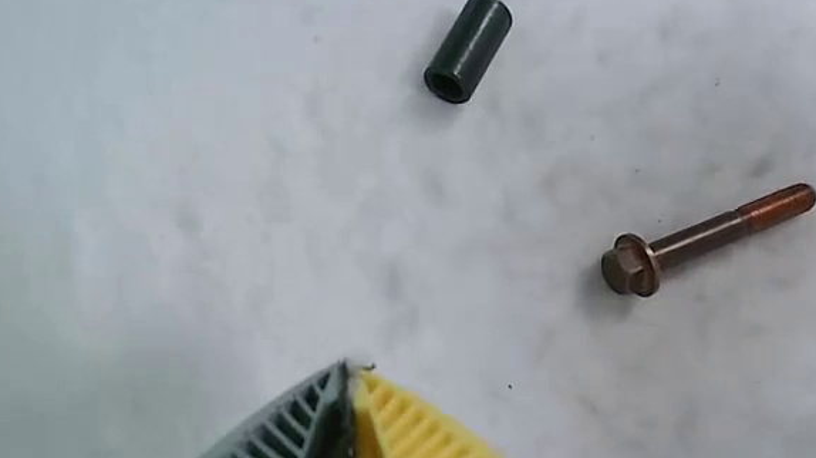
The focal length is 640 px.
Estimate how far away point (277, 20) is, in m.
0.212
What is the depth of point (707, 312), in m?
0.193
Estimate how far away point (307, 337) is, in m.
0.190
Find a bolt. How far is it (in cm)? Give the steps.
Pixel: (702, 238)
Edges: (603, 275), (782, 222)
Apparent span = √((782 − 603)² + (275 − 222)²) = 187 px
Actual span ≈ 5.6 cm
Depth = focal length × actual span / apparent span = 640 × 5.6 / 187 = 19.2 cm
